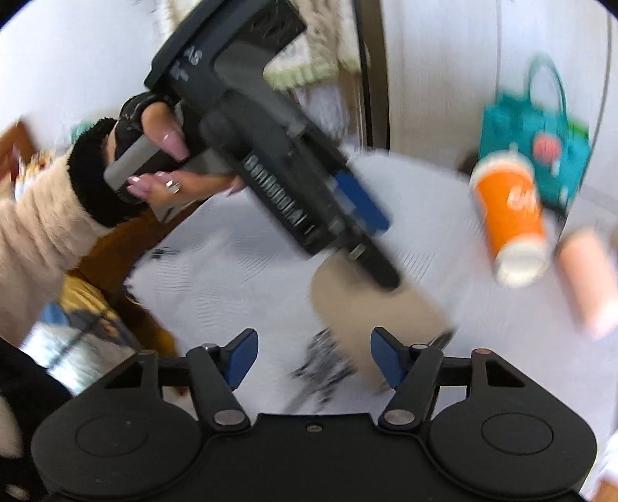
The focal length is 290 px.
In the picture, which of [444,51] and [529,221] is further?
[444,51]

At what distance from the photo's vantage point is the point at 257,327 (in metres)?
0.270

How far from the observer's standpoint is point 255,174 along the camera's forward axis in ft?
0.362

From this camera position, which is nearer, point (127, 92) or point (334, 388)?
point (334, 388)

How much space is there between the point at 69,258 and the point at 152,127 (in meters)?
0.267

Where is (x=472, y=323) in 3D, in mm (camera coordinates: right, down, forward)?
(151, 51, 239)

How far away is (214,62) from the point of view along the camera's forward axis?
10.8 cm

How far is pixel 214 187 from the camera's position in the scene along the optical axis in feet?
0.584

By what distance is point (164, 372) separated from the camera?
8.1 centimetres

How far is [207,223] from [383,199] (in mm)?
248

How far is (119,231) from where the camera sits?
0.928 meters

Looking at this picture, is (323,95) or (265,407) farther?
(323,95)

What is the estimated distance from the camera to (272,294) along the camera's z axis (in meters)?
0.294

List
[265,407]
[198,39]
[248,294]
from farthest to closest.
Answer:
1. [248,294]
2. [265,407]
3. [198,39]

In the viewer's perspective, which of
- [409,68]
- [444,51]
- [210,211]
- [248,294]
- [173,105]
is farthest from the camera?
[409,68]

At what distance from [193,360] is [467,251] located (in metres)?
0.302

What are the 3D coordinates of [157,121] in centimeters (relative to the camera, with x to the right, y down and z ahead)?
(-9.3, -8.8, 13.6)

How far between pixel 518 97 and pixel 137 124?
0.871 metres

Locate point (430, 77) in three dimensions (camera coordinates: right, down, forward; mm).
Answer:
(363, -592, 683)

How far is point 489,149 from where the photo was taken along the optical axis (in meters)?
0.601

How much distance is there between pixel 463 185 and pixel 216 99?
37.5 cm

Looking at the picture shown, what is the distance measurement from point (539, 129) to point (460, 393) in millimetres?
644

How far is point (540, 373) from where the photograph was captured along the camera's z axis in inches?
7.48
